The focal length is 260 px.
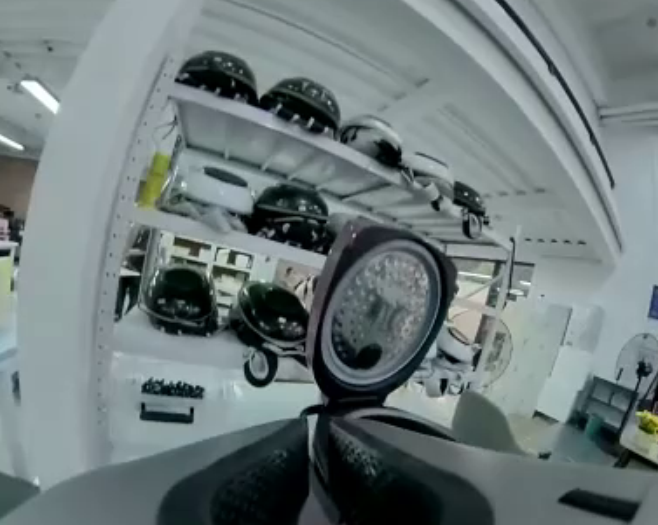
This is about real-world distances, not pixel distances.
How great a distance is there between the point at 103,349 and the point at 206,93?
917mm

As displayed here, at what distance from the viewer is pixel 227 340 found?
100.8 centimetres

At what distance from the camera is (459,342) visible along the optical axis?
150.2 centimetres

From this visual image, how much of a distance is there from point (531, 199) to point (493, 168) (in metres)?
0.71

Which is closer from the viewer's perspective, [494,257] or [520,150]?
[520,150]

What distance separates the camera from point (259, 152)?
121.8cm

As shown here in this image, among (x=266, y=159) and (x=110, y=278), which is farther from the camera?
(x=266, y=159)

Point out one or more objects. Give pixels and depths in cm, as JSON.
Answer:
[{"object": "raised lid", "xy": [379, 306], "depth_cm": 39.3}]

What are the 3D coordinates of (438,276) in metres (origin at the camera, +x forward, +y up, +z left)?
(0.429, -0.021, -0.185)

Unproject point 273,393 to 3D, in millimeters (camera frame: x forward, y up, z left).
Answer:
(1413, -769, 326)

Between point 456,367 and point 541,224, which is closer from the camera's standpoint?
point 456,367

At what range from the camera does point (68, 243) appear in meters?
0.53

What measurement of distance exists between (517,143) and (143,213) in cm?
239.7

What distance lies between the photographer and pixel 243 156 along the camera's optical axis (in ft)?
4.29

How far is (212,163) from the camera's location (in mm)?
1326

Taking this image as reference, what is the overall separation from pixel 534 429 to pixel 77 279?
15.899 ft

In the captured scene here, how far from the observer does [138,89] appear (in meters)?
0.61

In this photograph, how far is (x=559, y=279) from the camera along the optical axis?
3698 millimetres
